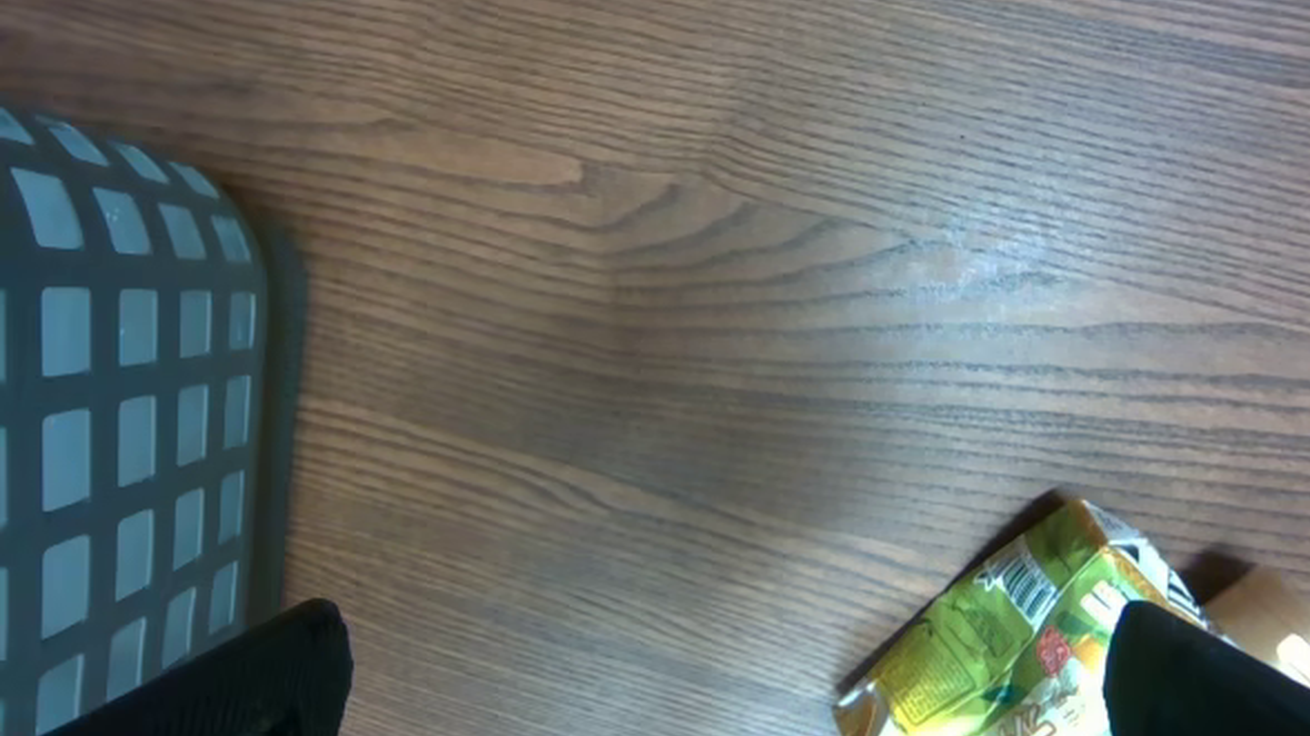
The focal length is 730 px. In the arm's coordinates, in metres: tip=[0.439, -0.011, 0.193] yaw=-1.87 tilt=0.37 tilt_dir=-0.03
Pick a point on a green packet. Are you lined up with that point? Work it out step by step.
Green packet: pixel (970, 710)
Spot straight below the gripper: (762, 420)
Offset right in the picture ≈ 0.077 m
Offset up in the picture ≈ -0.098 m
Picture right, in the arm's axes = (cos(yaw), sin(yaw)) = (cos(-1.87), sin(-1.87)) = (-0.295, -0.956)
Picture up, in the arm's axes = (-sin(yaw), cos(yaw)) = (0.956, -0.295)
Move = offset right × picture right + offset up × picture up = 0.077 × (-0.295, -0.956) + (-0.098) × (0.956, -0.295) = (-0.116, -0.045) m
Goal = tip + move = (0.439, -0.011) + (-0.116, -0.045) = (0.323, -0.056) m
Length of the move = √((-0.116)² + (-0.045)²) = 0.124 m
Lined up (within 0.02 m)? 0.124 ≥ 0.02, so no
